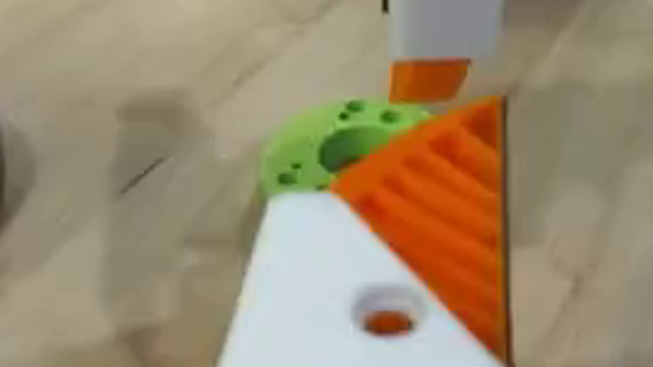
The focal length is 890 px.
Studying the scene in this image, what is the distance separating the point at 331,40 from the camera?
52.5 centimetres

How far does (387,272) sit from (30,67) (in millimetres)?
430

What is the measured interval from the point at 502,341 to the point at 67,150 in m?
0.366

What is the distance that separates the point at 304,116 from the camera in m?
0.438

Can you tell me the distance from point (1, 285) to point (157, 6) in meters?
0.225

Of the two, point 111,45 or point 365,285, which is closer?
point 365,285

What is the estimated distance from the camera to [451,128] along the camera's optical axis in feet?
0.569

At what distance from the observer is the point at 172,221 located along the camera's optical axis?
0.424 m

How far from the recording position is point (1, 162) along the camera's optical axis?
0.432m

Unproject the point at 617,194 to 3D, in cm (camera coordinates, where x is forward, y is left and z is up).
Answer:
(40.3, -13.5, -0.6)

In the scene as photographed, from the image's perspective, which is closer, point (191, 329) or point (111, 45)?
point (191, 329)

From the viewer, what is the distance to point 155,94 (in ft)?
1.640

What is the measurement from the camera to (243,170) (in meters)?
0.445

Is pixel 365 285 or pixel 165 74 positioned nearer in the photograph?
pixel 365 285

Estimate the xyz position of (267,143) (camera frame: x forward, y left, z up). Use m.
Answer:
(0.458, 0.028, 0.021)

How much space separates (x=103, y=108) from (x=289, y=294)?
1.230 feet

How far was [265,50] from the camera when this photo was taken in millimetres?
522

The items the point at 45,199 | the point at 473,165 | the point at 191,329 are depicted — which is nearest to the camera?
the point at 473,165

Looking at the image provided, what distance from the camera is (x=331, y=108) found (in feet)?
1.447

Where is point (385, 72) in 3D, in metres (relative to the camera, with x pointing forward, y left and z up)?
(0.497, -0.032, 0.062)

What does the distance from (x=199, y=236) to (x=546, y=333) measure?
0.159 m

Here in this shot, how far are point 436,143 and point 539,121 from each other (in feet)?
0.957

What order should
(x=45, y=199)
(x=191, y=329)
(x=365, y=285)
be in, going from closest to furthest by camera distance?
1. (x=365, y=285)
2. (x=191, y=329)
3. (x=45, y=199)
